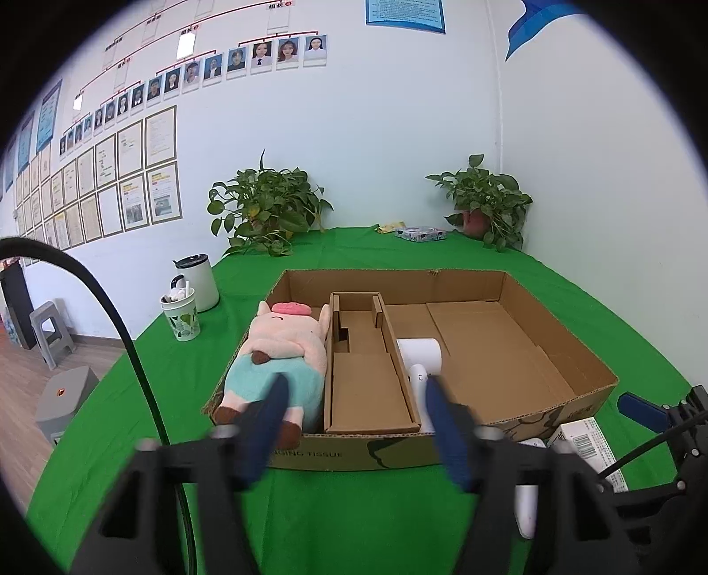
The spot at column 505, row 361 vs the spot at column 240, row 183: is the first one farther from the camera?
No

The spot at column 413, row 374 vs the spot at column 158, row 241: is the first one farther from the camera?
No

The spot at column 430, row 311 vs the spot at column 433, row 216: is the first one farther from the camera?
No

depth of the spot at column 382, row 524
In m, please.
0.182

